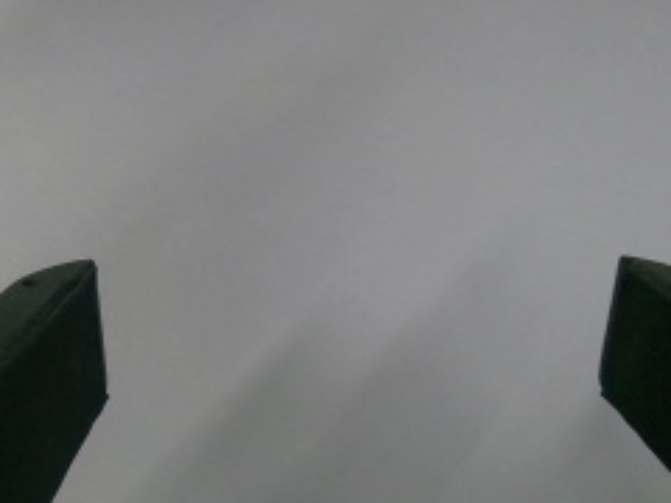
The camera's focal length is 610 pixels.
Between the point at (510, 367) and the point at (619, 90), how far is it (cm)? -> around 8.1cm
how far away is the point at (619, 90) from the camera in this shot
I need it in cm. -> around 16.2cm
how far away is the point at (602, 96) from the camera in this shot
I need it in cm. -> around 16.2cm
Check which of the point at (510, 367) and the point at (283, 169) is farther from the camera. -> the point at (283, 169)
Is it more than 6cm from the camera to the point at (88, 501)? Reply YES or NO. -> YES
